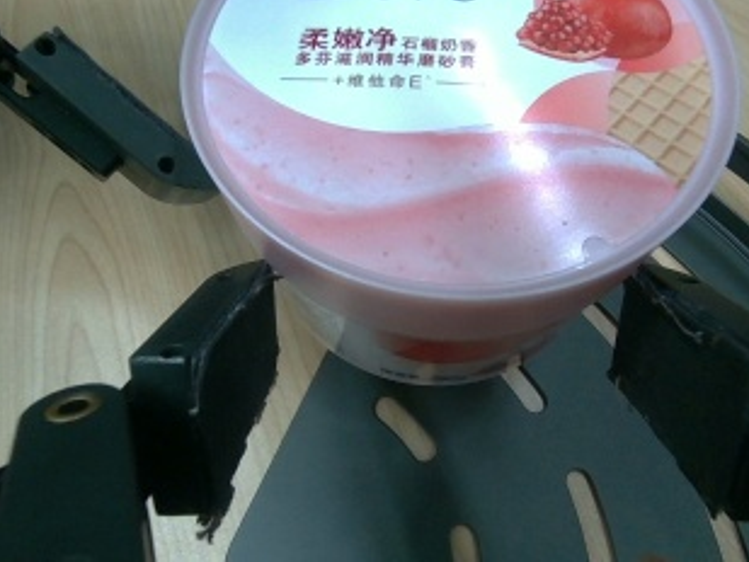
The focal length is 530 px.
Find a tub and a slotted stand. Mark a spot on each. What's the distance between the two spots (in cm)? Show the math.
Tub: at (452, 187), depth: about 6.9 cm
Slotted stand: at (488, 478), depth: about 16.3 cm
Gap in the image plane: about 7.9 cm
Depth gap = 16.3 - 6.9 = 9.4 cm
Straight-line distance = sqrt(gap in the image plane^2 + depth gap^2) = sqrt(7.9^2 + 9.4^2) = 12.3 cm
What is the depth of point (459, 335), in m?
0.077
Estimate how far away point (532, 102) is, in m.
0.073
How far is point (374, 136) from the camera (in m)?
0.072
